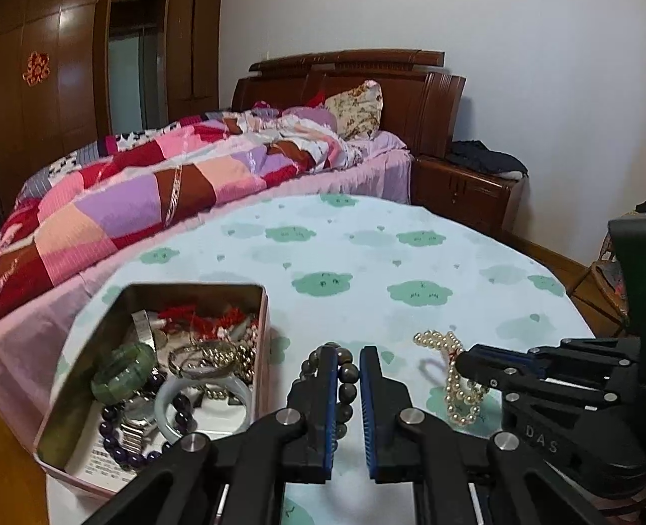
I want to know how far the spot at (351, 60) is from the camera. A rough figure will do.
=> About 169 centimeters
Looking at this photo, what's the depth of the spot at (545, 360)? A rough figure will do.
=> About 14 centimeters
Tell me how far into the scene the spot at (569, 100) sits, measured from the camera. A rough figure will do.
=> About 104 centimeters
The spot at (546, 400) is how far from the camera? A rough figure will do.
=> About 11 centimeters
